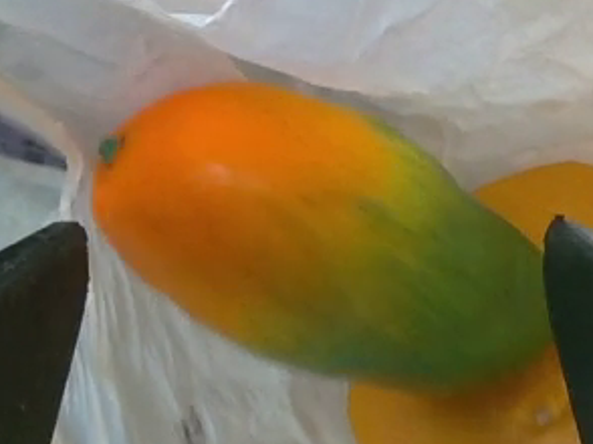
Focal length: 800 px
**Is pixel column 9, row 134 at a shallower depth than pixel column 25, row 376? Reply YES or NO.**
NO

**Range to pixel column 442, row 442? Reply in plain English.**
I'd say 22.1 cm.

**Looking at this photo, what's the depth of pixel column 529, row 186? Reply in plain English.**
23.0 cm.

